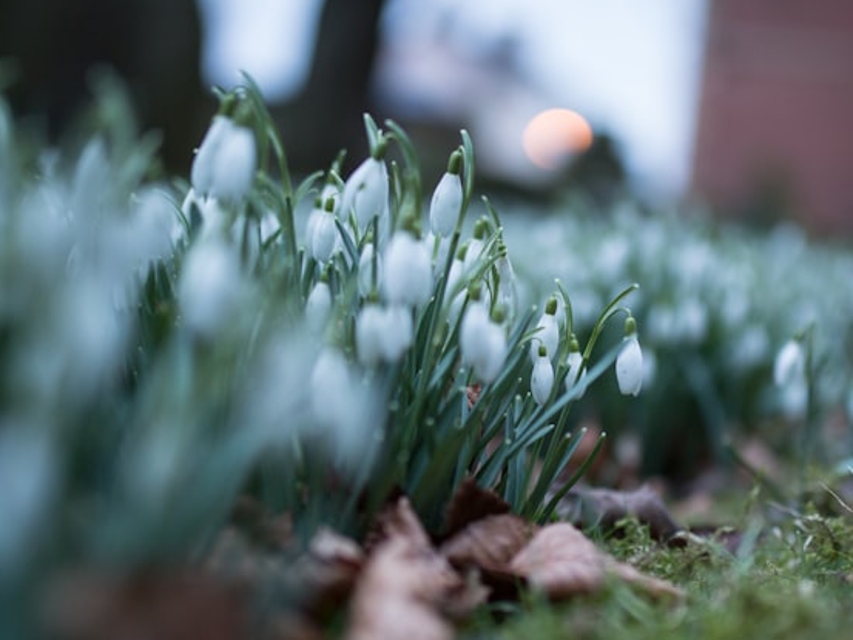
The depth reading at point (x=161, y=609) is 52.5 centimeters.
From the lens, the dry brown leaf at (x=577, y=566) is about 71.1 centimeters away.
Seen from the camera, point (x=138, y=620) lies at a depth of 52.1 centimeters.
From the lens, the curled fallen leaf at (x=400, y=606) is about 64.6 centimeters away.
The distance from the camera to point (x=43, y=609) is 51.1 centimeters.
